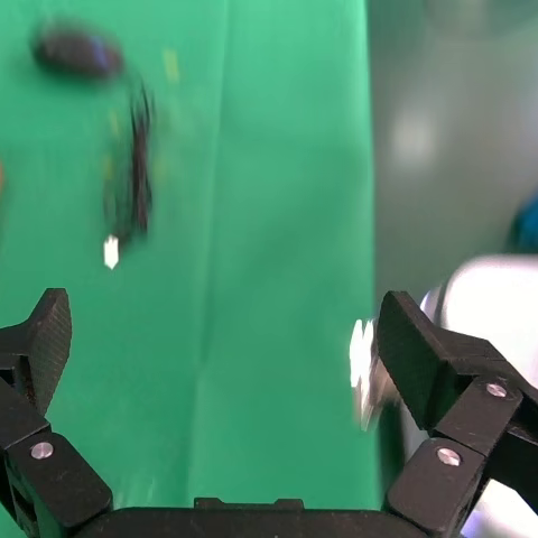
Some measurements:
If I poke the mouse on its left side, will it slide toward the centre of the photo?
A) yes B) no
A)

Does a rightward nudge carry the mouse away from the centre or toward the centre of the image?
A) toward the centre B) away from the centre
A)

